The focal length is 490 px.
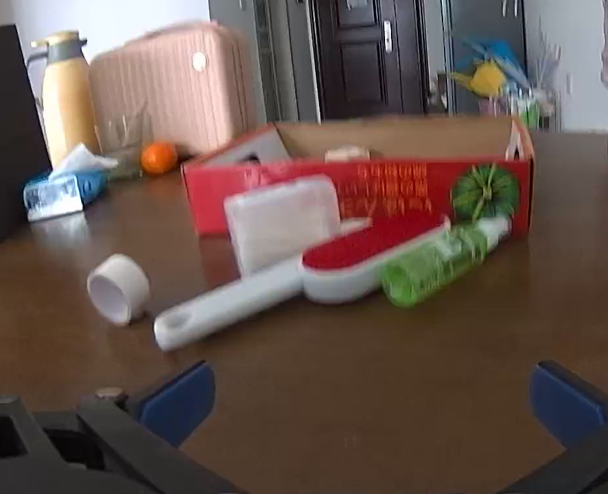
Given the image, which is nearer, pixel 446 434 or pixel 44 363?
pixel 446 434

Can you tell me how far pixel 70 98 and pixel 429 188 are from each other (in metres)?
0.81

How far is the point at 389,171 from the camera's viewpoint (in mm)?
387

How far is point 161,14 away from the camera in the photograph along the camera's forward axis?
9.264 feet

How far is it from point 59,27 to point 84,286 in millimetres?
3534

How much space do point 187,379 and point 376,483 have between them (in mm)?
109

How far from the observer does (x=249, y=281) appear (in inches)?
12.85

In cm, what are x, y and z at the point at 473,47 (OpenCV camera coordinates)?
(93.6, -114.6, 248.4)

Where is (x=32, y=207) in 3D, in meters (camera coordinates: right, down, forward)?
(-0.414, -0.058, 0.651)

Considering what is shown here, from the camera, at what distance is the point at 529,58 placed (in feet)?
8.59

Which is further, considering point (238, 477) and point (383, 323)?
point (383, 323)

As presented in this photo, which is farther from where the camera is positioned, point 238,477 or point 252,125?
point 252,125

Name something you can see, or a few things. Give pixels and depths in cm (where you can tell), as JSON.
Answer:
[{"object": "red cardboard box", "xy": [373, 186], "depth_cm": 39.8}, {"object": "clear plastic container", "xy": [283, 219]}, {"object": "white tape roll", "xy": [118, 288], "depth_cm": 31.8}, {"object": "green bottle", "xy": [439, 262], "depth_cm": 29.9}]

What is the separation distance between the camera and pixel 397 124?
1.918 ft

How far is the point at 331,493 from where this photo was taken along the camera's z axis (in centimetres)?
18.0

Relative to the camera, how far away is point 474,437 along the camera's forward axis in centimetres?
19.3

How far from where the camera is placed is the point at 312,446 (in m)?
0.21

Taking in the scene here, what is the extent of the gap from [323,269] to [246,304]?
55 millimetres
